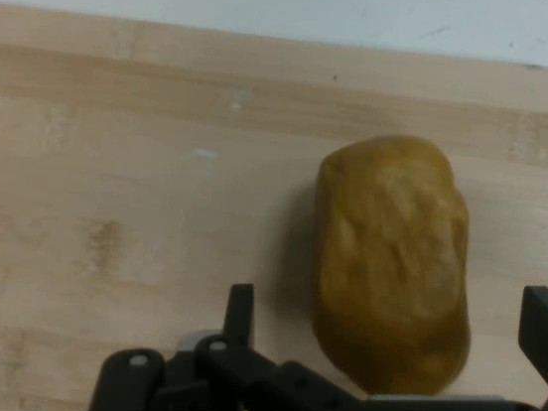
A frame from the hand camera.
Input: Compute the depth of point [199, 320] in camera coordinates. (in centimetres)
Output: About 24.7 cm from the camera.
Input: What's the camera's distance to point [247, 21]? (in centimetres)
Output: Looks like 28.6 cm.
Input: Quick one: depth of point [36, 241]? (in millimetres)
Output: The camera is 256 mm from point [36, 241].
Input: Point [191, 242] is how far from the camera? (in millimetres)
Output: Approximately 254 mm.
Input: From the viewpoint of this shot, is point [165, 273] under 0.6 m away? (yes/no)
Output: Yes
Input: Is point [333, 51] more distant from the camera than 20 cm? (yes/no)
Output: Yes
